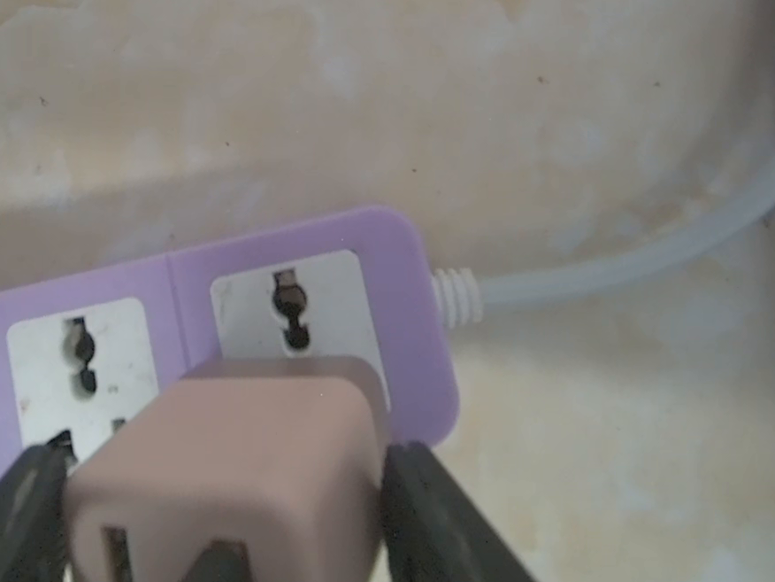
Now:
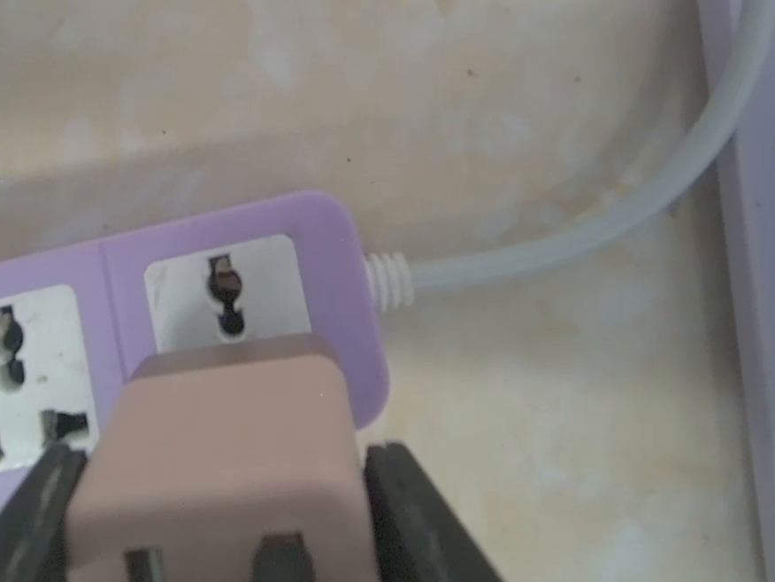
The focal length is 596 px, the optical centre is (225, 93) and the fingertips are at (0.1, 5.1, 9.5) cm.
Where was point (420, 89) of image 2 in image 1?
[488, 98]
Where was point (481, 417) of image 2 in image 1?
[559, 435]
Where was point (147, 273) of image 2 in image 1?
[212, 287]
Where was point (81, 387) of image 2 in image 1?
[149, 397]
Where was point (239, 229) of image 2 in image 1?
[303, 244]
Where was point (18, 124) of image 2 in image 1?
[87, 138]
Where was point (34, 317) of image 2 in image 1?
[104, 329]
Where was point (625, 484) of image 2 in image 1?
[718, 511]
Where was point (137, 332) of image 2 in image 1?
[203, 345]
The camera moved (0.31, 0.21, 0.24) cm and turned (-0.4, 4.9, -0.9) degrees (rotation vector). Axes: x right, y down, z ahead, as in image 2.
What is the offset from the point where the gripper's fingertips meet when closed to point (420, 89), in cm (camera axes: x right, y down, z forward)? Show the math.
Match in image 1: (488, 98)
Lens distortion: small
With the camera's turn undone = (488, 98) rotated by (0.4, -4.9, 0.9) degrees = (429, 97)
Shift in x = 429 − 420 = 9 px, too small to triangulate
Estimated depth ≈ 15.7 cm
Right of the camera = (x − centre x) × depth ÷ focal length = (420 − 225) × 15.7 ÷ 596 = 5.1 cm
Down from the camera = (y − centre y) × depth ÷ focal length = (89 − 93) × 15.7 ÷ 596 = -0.1 cm
Offset = (right, down, depth) − fingertips = (5.1, -0.1, 15.7) − (0.1, 5.1, 9.5) = (5.0, -5.2, 6.2) cm
Between the fingers? no
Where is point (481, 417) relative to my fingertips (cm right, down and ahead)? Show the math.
Match in image 1: (559, 435)
Lens distortion: small
With the camera's turn undone = (559, 435) rotated by (0.4, -4.9, 0.9) degrees = (489, 420)
Shift in x = 489 − 481 = 8 px, too small to triangulate
Estimated depth ≈ 14.8 cm
Right of the camera ≈ 6.4 cm
Down from the camera ≈ 7.5 cm
Offset = (right, down, depth) − fingertips = (6.4, 7.5, 14.8) − (0.1, 5.1, 9.5) = (6.3, 2.4, 5.3) cm
Between the fingers? no
